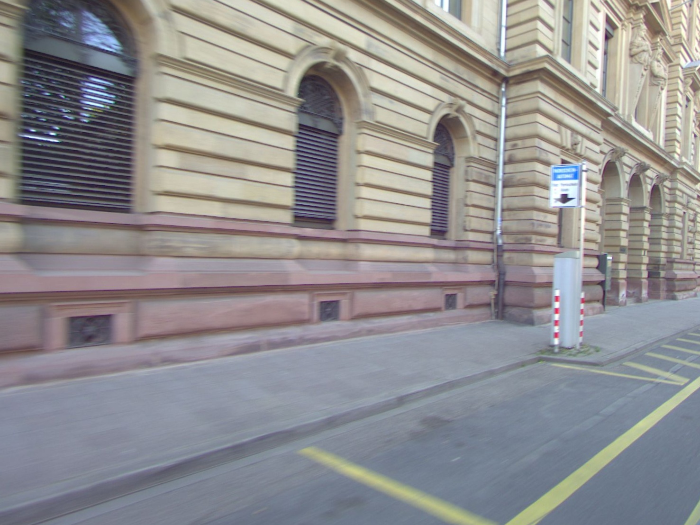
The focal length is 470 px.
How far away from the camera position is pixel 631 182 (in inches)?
637

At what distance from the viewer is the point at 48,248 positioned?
517cm

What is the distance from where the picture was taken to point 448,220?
34.8 feet

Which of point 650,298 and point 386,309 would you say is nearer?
point 386,309

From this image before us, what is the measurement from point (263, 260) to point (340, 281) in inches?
55.8

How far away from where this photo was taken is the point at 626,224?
15816mm

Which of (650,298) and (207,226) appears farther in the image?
(650,298)

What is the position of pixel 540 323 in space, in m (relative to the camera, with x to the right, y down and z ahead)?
(4.21, 1.30, 10.34)

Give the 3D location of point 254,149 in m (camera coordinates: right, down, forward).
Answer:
(-1.32, -1.51, 6.51)

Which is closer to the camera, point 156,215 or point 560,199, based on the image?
point 156,215

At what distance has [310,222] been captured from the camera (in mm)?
7931

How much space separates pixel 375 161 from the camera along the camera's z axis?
8.24 meters

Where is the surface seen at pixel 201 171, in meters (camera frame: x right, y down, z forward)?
(-1.89, -1.11, 6.02)

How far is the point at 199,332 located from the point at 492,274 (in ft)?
23.1

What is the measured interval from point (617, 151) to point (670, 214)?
7507mm

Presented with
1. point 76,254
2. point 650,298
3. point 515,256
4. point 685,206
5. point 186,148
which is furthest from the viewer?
point 685,206

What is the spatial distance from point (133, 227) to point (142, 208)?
27cm

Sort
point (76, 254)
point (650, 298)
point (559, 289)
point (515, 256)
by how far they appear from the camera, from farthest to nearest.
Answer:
point (650, 298), point (515, 256), point (559, 289), point (76, 254)

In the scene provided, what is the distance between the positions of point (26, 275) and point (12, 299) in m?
0.33

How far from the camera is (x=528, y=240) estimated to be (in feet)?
35.4

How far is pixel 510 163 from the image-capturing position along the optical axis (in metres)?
11.1

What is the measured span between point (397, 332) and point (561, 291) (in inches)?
113

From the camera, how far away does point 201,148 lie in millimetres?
5980
